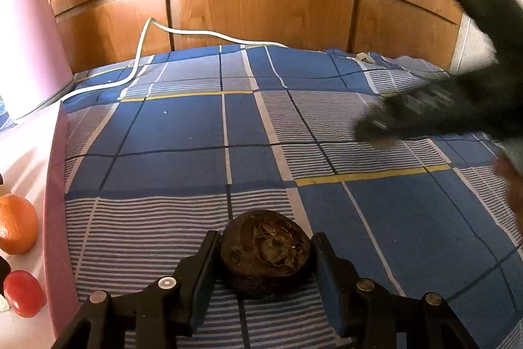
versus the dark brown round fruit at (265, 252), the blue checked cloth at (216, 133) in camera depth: farther
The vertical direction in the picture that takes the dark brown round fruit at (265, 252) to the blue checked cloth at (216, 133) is up.
